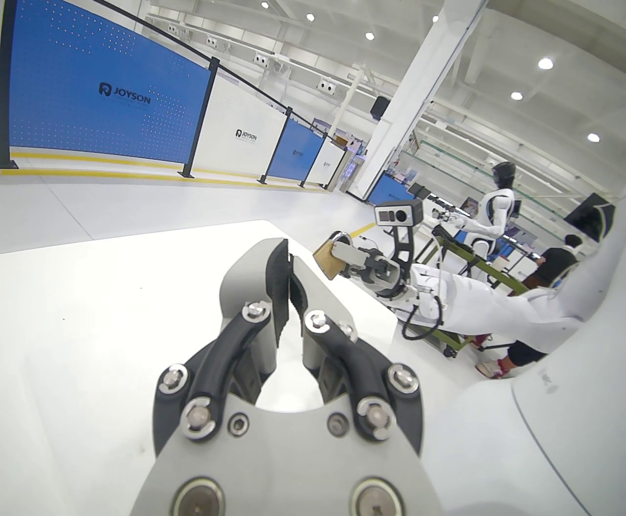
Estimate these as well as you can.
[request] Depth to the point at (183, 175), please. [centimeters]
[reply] 241.7 centimeters
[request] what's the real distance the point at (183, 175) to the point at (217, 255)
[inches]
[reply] 89.0 inches
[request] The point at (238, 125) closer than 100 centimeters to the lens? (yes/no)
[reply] no
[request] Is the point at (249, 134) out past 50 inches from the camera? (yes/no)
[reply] yes
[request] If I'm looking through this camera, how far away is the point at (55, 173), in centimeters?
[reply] 144.6 centimeters
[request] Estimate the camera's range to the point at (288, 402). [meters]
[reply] 0.367 meters
